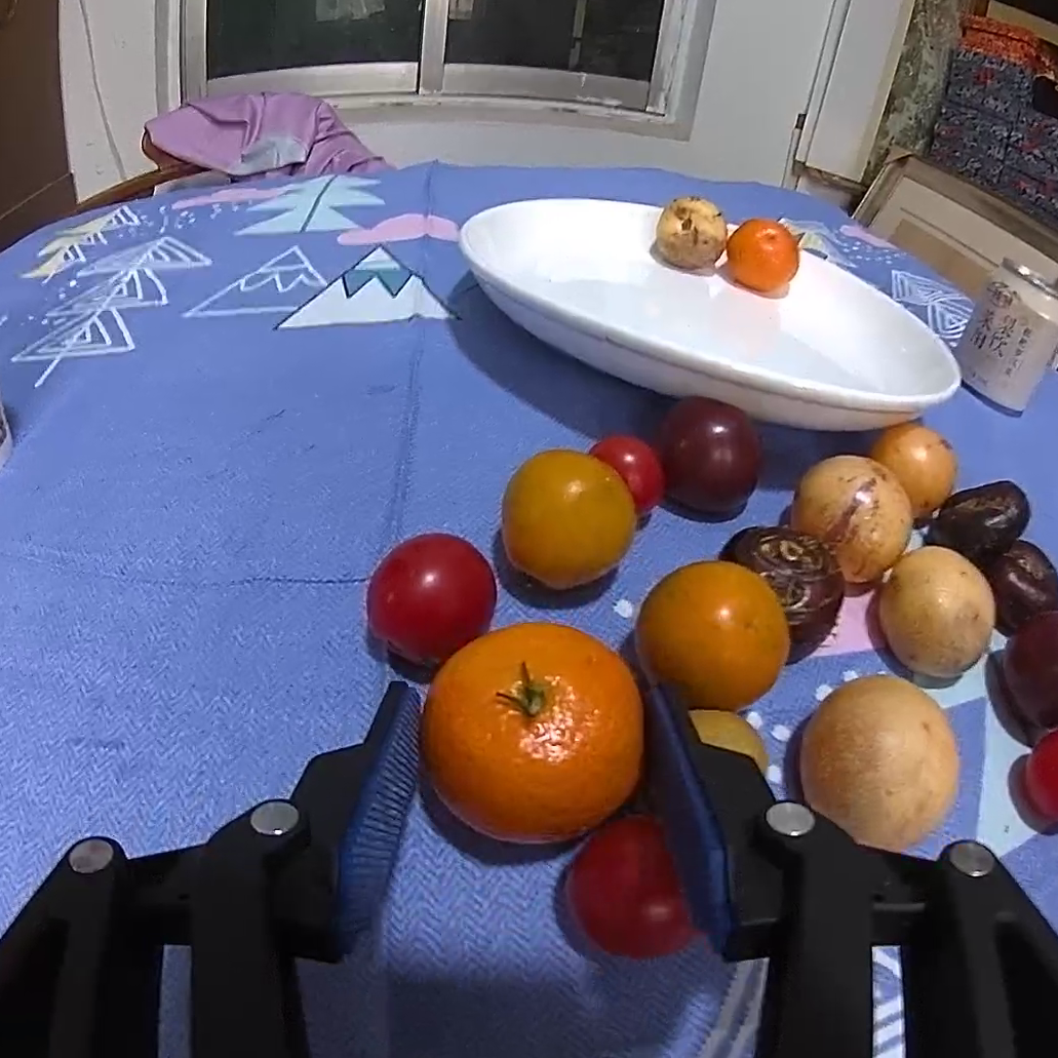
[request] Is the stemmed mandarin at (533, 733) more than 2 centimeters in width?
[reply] yep
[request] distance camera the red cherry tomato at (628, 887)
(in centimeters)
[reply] 10.0 centimeters or so.
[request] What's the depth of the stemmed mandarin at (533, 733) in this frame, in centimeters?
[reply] Roughly 10.6 centimeters from the viewpoint.
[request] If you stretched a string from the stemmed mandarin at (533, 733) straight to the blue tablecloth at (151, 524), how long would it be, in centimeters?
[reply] The distance is about 15.1 centimeters.
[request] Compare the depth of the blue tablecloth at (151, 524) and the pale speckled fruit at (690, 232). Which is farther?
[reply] The pale speckled fruit is further away.
